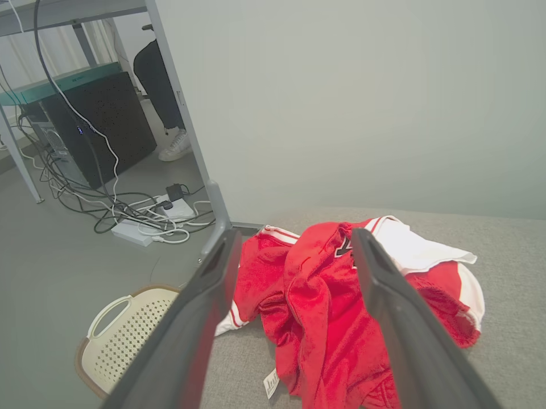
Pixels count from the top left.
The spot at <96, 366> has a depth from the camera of 612 millimeters.
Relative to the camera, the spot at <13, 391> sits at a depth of 716 millimeters.
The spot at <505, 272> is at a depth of 302 millimeters.
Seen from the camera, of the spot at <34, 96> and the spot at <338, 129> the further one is the spot at <34, 96>.
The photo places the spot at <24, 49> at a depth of 2470 millimeters.
